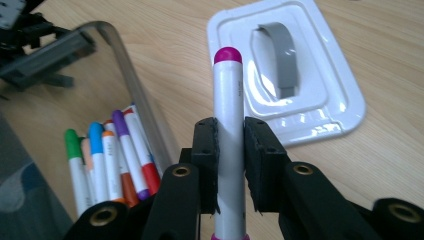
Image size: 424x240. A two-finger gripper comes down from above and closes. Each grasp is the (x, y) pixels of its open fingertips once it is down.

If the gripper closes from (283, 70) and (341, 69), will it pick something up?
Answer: No

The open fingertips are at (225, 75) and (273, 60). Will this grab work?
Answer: No

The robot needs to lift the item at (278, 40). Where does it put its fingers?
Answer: [[262, 60], [297, 52]]

